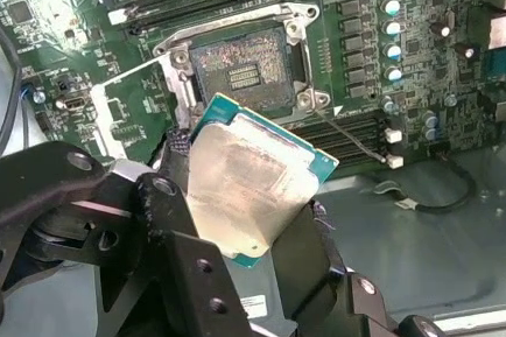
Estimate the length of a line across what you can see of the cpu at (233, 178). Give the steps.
Physical span ≈ 3.7 cm
Edges: (189, 153), (294, 214)
Span in the image = √((294 - 189)² + (214 - 153)²) = 121 px
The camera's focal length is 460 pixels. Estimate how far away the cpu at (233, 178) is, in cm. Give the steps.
Depth = focal length × physical span / span in the image = 460 × 3.7 / 121 = 14.1 cm
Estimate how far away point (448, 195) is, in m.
0.296
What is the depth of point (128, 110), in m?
0.311
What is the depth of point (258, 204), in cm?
14.1
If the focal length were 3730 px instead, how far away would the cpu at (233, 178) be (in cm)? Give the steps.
Depth = focal length × physical span / span in the image = 3730 × 3.7 / 121 = 114.1 cm
